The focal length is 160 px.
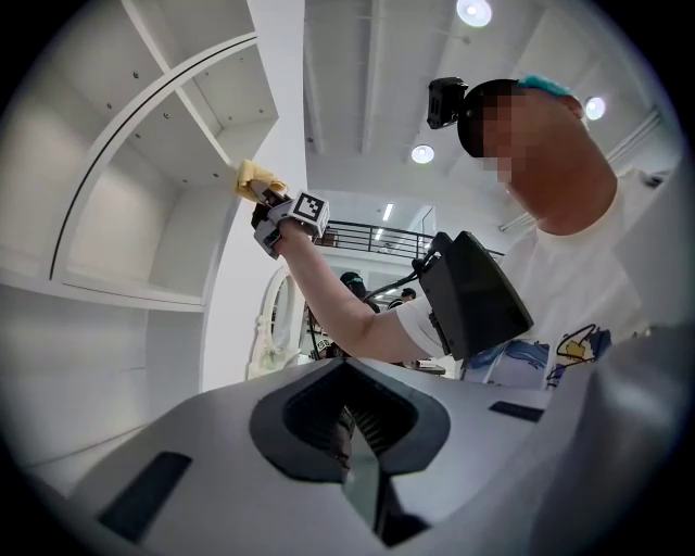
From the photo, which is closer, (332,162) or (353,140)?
(353,140)

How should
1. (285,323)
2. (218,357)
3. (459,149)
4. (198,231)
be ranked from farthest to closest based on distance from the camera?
1. (459,149)
2. (285,323)
3. (218,357)
4. (198,231)

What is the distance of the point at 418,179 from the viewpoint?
4.12 metres

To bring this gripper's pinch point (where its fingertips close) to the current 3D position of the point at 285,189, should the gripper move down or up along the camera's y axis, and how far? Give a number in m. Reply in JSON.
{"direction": "up", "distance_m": 0.262}

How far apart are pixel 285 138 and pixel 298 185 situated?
46.4 cm

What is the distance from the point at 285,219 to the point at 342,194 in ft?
16.96

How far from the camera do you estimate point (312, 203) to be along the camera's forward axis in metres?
0.32

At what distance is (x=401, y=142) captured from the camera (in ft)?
11.06

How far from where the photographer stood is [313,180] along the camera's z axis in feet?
15.16

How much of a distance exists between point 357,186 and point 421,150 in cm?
208.7

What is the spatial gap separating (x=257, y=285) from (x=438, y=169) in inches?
204.41

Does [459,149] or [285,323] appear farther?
[459,149]

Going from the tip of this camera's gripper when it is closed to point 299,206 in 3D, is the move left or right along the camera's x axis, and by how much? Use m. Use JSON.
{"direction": "left", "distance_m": 0.104}

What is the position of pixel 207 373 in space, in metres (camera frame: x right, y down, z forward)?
(-0.616, 0.424, 0.536)

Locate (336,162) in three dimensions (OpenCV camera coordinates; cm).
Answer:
(-30.3, -326.1, 406.7)

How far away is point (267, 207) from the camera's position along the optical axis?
31.7cm

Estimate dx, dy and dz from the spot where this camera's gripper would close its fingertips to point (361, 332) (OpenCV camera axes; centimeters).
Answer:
(2.3, 6.6, 23.4)

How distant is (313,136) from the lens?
3.42 meters

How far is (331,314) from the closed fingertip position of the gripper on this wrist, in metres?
0.24

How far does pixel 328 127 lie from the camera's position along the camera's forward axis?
3250 millimetres

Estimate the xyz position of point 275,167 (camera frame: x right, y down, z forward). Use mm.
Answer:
(-451, -694, 873)

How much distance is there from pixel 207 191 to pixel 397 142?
15.582 ft

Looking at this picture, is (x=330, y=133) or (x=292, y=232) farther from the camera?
(x=330, y=133)

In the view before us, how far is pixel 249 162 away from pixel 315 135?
182.61 inches

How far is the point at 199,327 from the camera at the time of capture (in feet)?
0.91

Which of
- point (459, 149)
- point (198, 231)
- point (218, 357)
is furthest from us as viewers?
point (459, 149)

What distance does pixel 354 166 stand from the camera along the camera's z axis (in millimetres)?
4130
